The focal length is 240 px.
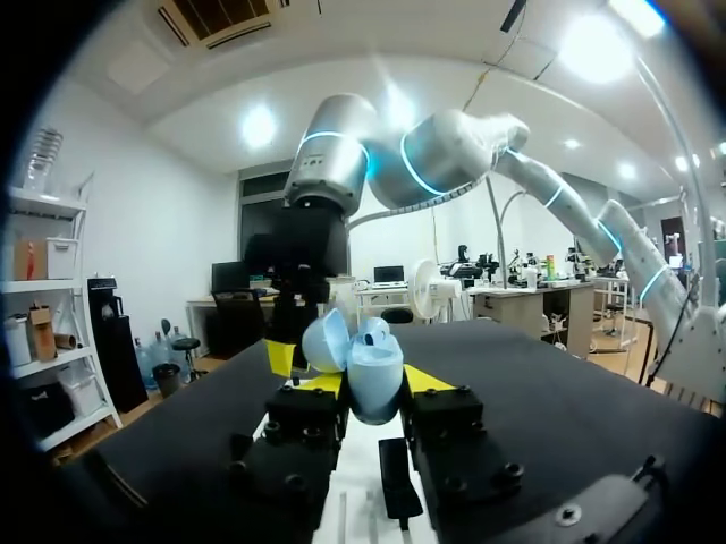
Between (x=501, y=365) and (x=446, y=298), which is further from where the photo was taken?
(x=446, y=298)

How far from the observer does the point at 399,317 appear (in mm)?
2045

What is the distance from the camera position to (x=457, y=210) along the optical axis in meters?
2.71

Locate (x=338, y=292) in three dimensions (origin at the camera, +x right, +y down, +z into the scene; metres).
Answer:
(-0.405, 0.183, 2.731)

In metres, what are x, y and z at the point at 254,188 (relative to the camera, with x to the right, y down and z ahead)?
(-1.688, -1.255, 2.922)

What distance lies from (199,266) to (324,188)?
9.196ft

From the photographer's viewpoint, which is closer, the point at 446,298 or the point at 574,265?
the point at 446,298

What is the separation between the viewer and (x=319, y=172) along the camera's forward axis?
0.24m

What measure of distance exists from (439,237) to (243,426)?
2.78m

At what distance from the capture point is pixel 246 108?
4.976 ft

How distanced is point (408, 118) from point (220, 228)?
8.695ft

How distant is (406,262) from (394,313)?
2.975 feet

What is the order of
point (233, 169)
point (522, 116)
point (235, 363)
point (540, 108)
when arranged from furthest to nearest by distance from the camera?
point (233, 169)
point (522, 116)
point (540, 108)
point (235, 363)

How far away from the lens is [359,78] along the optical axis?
143.0 centimetres

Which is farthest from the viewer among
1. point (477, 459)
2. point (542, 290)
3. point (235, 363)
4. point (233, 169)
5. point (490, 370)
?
point (233, 169)

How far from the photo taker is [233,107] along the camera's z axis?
1.43 metres

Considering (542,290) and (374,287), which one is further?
(374,287)

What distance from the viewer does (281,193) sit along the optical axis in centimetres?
292.1

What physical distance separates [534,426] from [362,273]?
2699 millimetres

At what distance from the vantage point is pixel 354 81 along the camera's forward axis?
4.759 ft

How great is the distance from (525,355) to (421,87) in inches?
84.13

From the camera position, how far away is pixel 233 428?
0.642 feet

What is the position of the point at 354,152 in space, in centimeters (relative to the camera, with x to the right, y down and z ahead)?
(-2.3, -15.1, 26.1)
